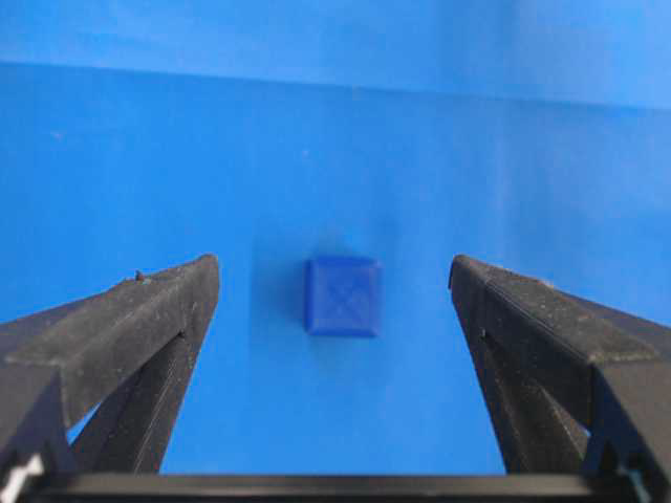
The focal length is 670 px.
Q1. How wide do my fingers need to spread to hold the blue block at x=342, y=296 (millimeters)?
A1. approx. 38 mm

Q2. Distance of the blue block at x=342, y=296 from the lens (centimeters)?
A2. approx. 32.7 cm

